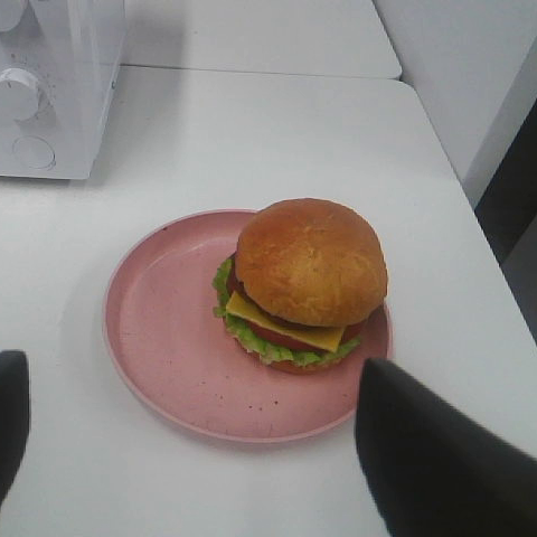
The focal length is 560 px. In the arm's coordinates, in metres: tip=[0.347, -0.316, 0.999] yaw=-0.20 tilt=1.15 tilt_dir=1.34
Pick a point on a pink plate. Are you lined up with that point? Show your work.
Pink plate: at (167, 337)
Where the gripper would land, going straight down: below the picture
Error right in the picture: about -0.004 m
Error up in the picture: about 0.174 m
Picture right, in the arm's axes = (cos(yaw), sin(yaw)) = (cos(-0.20), sin(-0.20)) = (0.980, -0.199)
Picture up, in the arm's axes = (-sin(yaw), cos(yaw)) = (0.199, 0.980)
Move = error right * picture right + error up * picture up = -0.004 * (0.980, -0.199) + 0.174 * (0.199, 0.980) = (0.031, 0.171) m
Target = tip + move = (0.347, -0.316) + (0.031, 0.171) = (0.378, -0.145) m
Distance to move = sqrt(0.031^2 + 0.171^2) = 0.174 m
Lined up (within 0.02 m)? 0.174 >= 0.02, so no
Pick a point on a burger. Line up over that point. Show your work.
Burger: at (310, 285)
Where the gripper would land, going straight down: below the picture
Error right in the picture: about 0.080 m
Error up in the picture: about 0.158 m
Picture right, in the arm's axes = (cos(yaw), sin(yaw)) = (cos(-0.20), sin(-0.20)) = (0.980, -0.199)
Picture up, in the arm's axes = (-sin(yaw), cos(yaw)) = (0.199, 0.980)
Move = error right * picture right + error up * picture up = 0.080 * (0.980, -0.199) + 0.158 * (0.199, 0.980) = (0.110, 0.139) m
Target = tip + move = (0.347, -0.316) + (0.110, 0.139) = (0.457, -0.177) m
Distance to move = sqrt(0.110^2 + 0.139^2) = 0.177 m
Lined up already (within 0.02 m)? 0.177 >= 0.02, so no
